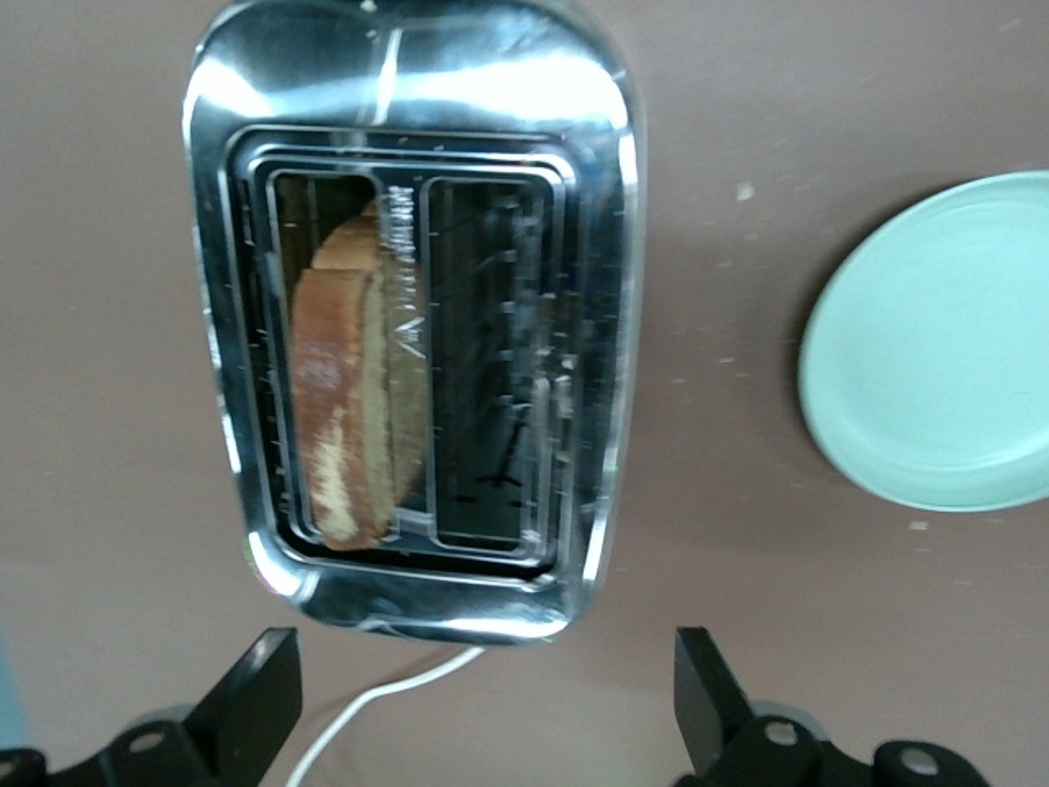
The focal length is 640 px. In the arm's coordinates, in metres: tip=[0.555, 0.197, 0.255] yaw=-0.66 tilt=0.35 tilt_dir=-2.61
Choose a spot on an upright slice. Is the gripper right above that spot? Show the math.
Upright slice: at (348, 384)
Spot straight below the gripper: (530, 477)
Offset right in the image ≈ -0.045 m
Offset up in the image ≈ 0.056 m
Image right, in the arm's axes = (cos(yaw), sin(yaw)) = (cos(-0.66), sin(-0.66)) = (0.790, -0.613)
Image up, in the arm's axes = (-sin(yaw), cos(yaw)) = (0.613, 0.790)
Move = offset right * image right + offset up * image up = -0.045 * (0.790, -0.613) + 0.056 * (0.613, 0.790) = (-0.001, 0.072) m
New position = tip + move = (0.555, 0.197) + (-0.001, 0.072) = (0.554, 0.269) m
Distance to move = sqrt((-0.001)^2 + 0.072^2) = 0.072 m
Lined up (within 0.02 m)? 0.072 >= 0.02, so no
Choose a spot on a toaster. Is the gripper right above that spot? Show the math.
Toaster: at (410, 318)
Spot straight below the gripper: (530, 477)
Offset right in the image ≈ -0.040 m
Offset up in the image ≈ 0.063 m
Image right, in the arm's axes = (cos(yaw), sin(yaw)) = (cos(-0.66), sin(-0.66)) = (0.790, -0.613)
Image up, in the arm's axes = (-sin(yaw), cos(yaw)) = (0.613, 0.790)
Move = offset right * image right + offset up * image up = -0.040 * (0.790, -0.613) + 0.063 * (0.613, 0.790) = (0.007, 0.074) m
New position = tip + move = (0.555, 0.197) + (0.007, 0.074) = (0.562, 0.271) m
Distance to move = sqrt(0.007^2 + 0.074^2) = 0.074 m
Lined up (within 0.02 m)? 0.074 >= 0.02, so no
